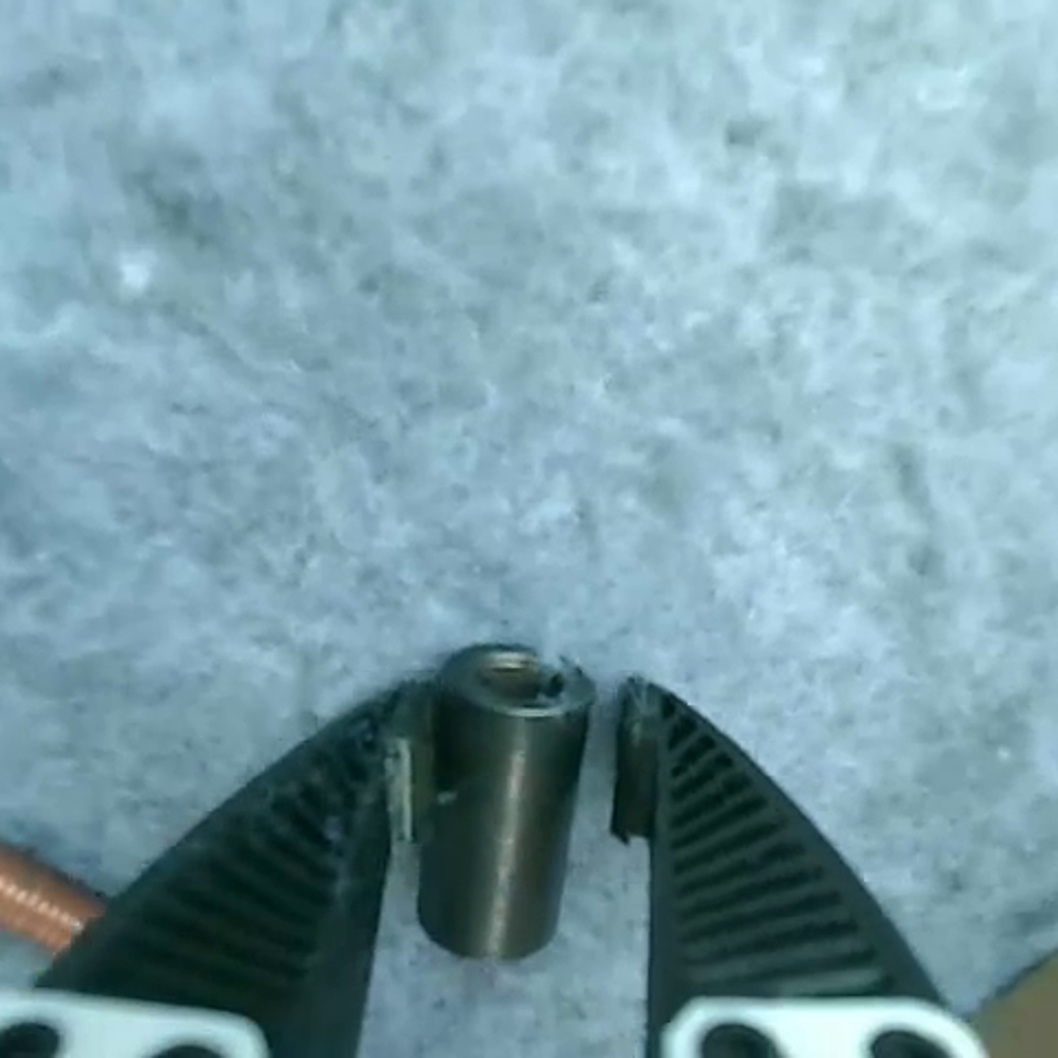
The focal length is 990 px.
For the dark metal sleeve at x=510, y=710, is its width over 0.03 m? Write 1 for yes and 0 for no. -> 0
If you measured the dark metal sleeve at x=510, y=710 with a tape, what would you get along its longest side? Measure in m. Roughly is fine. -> 0.04 m
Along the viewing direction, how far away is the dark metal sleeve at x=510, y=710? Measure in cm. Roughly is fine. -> 11 cm
